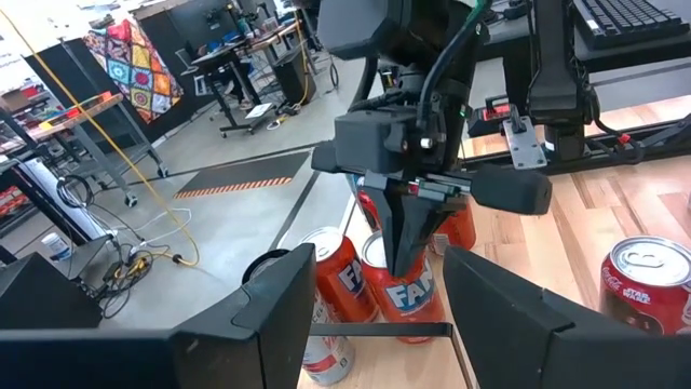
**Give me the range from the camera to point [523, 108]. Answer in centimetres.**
88.0 centimetres

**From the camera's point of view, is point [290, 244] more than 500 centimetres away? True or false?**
false

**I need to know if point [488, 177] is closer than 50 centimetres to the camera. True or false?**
true

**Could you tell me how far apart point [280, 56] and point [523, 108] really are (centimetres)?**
450.6 centimetres

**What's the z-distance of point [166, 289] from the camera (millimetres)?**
2242 millimetres

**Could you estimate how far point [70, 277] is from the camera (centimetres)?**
252.0 centimetres

